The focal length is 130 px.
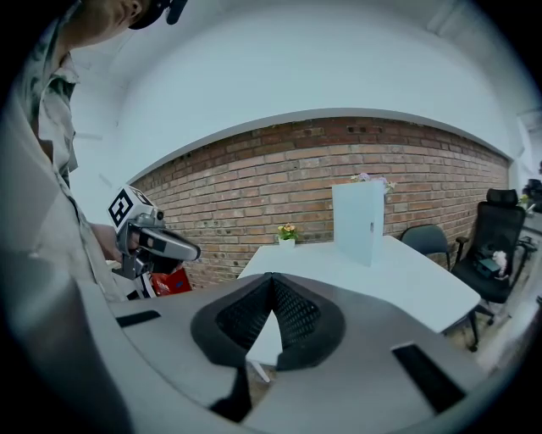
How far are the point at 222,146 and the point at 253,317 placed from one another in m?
0.912

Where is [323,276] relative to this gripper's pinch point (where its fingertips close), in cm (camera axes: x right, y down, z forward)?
(19.1, 18.2, 32.1)

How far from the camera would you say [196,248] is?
192mm

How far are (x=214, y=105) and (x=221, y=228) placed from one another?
0.778m

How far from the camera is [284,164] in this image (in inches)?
27.48

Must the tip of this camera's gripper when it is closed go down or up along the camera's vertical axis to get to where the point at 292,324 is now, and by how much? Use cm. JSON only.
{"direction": "down", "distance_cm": 2.6}

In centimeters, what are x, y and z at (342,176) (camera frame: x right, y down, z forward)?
(38.1, -20.1, 64.3)

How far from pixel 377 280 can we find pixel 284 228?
0.463m

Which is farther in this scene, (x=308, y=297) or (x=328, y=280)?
(x=328, y=280)

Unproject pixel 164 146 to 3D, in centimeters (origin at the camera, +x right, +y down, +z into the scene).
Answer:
(-77.1, -47.6, 68.7)

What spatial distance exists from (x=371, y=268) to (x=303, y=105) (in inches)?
30.01

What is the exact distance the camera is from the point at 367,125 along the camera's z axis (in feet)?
1.826

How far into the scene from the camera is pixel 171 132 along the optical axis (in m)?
0.658

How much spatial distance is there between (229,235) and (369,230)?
797 millimetres

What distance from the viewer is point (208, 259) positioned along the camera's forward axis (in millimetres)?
930

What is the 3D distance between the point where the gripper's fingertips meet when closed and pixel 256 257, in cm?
58.4

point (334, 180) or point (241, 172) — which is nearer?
point (334, 180)

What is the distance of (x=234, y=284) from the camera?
8.3cm

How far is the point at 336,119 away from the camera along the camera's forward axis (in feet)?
1.938

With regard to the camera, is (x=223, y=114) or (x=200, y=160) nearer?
(x=223, y=114)

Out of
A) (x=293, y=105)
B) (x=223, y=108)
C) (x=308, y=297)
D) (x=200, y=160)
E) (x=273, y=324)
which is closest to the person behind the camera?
(x=308, y=297)

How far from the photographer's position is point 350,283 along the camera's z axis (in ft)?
1.182

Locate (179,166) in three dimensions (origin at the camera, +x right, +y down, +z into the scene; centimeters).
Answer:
(-75.0, -37.2, 85.6)

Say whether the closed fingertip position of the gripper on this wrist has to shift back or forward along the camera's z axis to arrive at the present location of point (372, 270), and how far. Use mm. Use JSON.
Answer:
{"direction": "forward", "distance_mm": 281}

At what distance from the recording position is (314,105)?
481mm

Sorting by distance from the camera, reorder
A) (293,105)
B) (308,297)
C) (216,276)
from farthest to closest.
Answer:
(216,276), (293,105), (308,297)

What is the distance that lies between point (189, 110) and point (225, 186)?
1.888 feet
